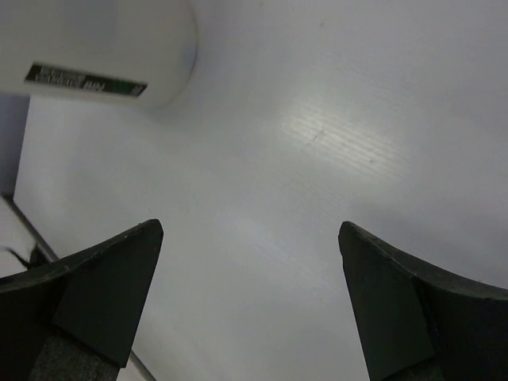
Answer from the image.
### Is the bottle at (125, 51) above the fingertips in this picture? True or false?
true

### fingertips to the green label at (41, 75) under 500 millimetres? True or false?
true

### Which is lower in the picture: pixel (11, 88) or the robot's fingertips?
the robot's fingertips

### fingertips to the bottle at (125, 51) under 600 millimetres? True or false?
true

